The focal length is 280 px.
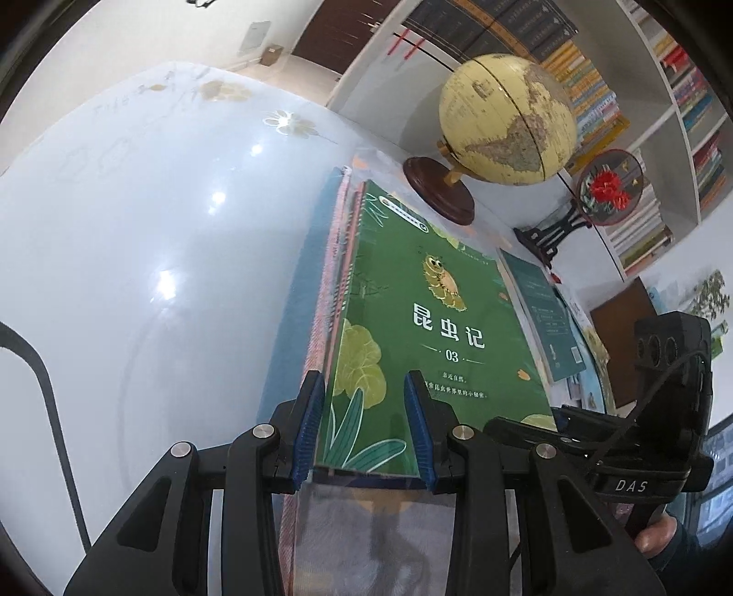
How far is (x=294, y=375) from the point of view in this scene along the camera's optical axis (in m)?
0.155

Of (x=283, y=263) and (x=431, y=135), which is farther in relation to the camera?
(x=431, y=135)

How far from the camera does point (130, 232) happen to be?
0.445 feet

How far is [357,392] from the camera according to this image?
131 mm

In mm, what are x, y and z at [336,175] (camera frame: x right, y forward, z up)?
(-29, 281, 140)

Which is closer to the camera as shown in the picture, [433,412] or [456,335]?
[433,412]

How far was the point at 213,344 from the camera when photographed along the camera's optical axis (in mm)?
138

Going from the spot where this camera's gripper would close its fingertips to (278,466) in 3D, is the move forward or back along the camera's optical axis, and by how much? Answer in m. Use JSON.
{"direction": "back", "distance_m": 0.064}

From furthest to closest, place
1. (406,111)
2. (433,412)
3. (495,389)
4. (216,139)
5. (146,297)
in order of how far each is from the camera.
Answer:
(406,111)
(216,139)
(495,389)
(146,297)
(433,412)

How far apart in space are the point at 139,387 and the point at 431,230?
0.841 feet

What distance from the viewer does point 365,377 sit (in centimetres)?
13.8

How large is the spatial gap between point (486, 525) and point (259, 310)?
157 mm

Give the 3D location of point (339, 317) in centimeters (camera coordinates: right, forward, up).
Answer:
(-1.3, 15.1, -0.6)

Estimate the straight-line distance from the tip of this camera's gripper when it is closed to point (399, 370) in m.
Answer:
0.028

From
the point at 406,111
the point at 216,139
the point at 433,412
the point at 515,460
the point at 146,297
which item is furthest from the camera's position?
the point at 406,111

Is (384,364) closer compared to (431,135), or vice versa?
(384,364)

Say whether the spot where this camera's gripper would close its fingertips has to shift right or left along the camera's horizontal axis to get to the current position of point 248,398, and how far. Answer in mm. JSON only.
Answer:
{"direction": "left", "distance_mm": 61}

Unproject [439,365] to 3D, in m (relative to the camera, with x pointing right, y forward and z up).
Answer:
(0.047, 0.167, -0.037)

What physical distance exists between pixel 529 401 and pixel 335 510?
152 mm

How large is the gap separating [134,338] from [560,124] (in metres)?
0.415

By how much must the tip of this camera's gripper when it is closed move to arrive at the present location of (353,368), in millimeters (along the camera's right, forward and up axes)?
(-4, 6, 4)

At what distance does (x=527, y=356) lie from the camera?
20.9 centimetres

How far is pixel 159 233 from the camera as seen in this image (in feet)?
0.488

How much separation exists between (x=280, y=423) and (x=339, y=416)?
0.136 ft

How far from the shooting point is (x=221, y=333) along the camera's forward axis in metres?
0.144

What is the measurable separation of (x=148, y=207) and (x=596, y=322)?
115.8cm

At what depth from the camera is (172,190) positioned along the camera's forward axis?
16.8cm
